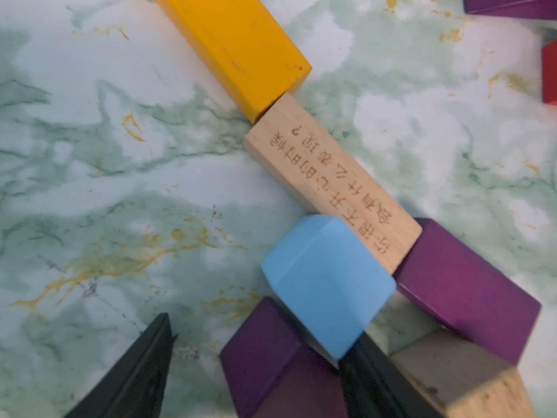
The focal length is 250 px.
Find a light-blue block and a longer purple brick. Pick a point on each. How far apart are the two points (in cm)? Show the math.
Light-blue block: at (325, 281), depth ≈ 8.2 cm
Longer purple brick: at (466, 289), depth ≈ 10.1 cm
Offset across the image ≈ 6.4 cm
Depth offset = 10.1 - 8.2 = 1.9 cm
Distance = √(offset across the image² + depth offset²) = √(6.4² + 1.9²) = 6.7 cm
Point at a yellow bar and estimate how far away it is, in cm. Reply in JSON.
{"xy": [228, 34], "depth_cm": 9.6}
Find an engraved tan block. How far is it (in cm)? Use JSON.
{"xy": [332, 184], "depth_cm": 9.7}
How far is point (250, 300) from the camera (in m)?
0.10
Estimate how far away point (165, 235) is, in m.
0.10
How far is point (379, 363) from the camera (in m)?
0.07
